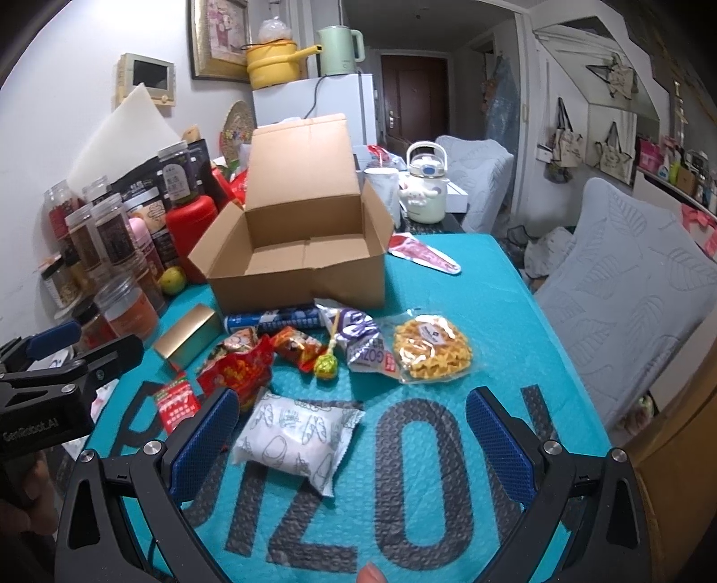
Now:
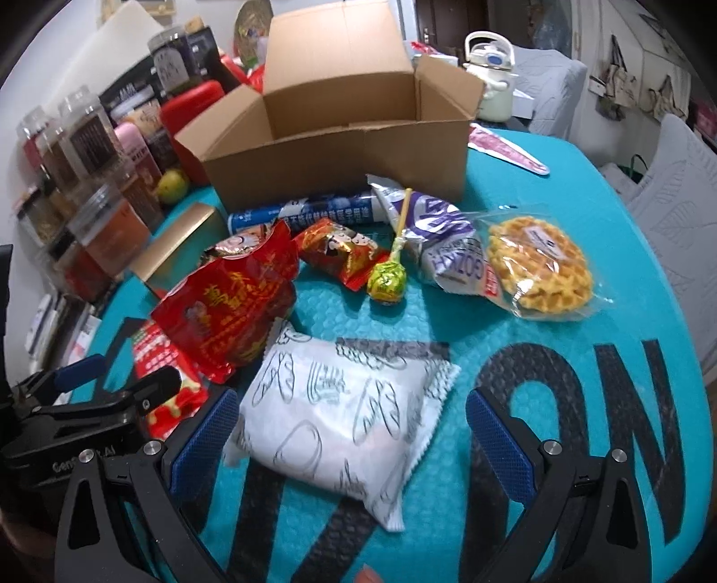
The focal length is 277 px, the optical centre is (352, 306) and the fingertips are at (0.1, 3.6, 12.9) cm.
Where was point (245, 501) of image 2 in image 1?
[243, 485]
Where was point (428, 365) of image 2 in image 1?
[345, 410]
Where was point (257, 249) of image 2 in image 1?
[252, 349]
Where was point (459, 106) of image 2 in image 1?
[380, 239]
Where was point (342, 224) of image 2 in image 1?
[300, 330]
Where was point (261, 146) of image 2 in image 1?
[248, 274]
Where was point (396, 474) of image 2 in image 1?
[325, 463]
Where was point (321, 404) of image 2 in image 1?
[286, 427]
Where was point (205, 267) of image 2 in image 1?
[224, 357]
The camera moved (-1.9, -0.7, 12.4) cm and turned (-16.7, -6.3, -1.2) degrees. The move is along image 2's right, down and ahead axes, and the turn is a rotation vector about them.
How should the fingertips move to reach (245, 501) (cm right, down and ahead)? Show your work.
In image 1: (243, 485)
Lens distortion: too large to triangulate
Estimated depth: about 11.9 cm
Right of the camera: about -6.0 cm
Down from the camera: about 11.0 cm
From the fingertips = (right, down, depth) - fingertips = (-6.0, 11.0, 11.9) - (0.1, 3.6, 12.9) = (-6.1, 7.4, -1.0) cm
Between the fingers? no
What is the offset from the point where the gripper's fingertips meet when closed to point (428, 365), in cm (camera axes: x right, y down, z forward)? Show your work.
In image 1: (345, 410)
Lens distortion: too large to triangulate
Estimated depth: about 13.3 cm
Right of the camera: about 3.8 cm
Down from the camera: about 3.0 cm
From the fingertips = (right, down, depth) - fingertips = (3.8, 3.0, 13.3) - (0.1, 3.6, 12.9) = (3.7, -0.6, 0.4) cm
Between the fingers? maybe
